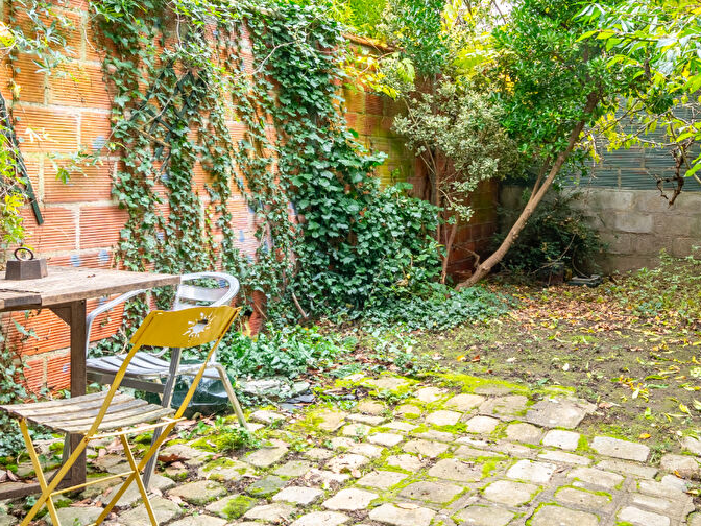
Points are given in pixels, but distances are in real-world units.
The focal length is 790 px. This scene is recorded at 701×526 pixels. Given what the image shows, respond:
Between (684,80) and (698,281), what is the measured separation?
219 inches

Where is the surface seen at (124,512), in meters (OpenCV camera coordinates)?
(-0.88, 0.97, 3.23)

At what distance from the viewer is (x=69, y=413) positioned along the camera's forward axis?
2.89m

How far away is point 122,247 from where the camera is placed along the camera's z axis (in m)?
4.65

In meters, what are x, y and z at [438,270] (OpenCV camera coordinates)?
(0.81, 0.05, 7.16)

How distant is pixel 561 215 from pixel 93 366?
19.1ft

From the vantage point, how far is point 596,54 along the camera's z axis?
6.65 metres

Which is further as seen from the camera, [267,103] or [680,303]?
[680,303]

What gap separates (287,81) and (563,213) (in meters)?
3.84

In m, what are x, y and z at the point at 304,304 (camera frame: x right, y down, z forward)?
(-0.35, 0.30, 6.14)

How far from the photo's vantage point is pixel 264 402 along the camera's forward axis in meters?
4.59

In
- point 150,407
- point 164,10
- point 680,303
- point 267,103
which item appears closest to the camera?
point 150,407

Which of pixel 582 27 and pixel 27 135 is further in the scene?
pixel 582 27

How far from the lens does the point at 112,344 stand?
4.53 meters

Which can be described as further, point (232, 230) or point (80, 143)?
point (232, 230)

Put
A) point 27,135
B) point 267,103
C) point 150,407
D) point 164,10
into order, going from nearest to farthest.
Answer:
point 150,407
point 27,135
point 164,10
point 267,103

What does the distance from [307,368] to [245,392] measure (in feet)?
2.06

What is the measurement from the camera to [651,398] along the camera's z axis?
15.2ft

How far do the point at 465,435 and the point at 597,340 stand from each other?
91.2 inches

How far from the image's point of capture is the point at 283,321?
19.4 ft

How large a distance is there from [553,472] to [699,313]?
3666 millimetres

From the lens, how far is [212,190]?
526 centimetres

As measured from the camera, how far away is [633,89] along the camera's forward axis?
6334 millimetres
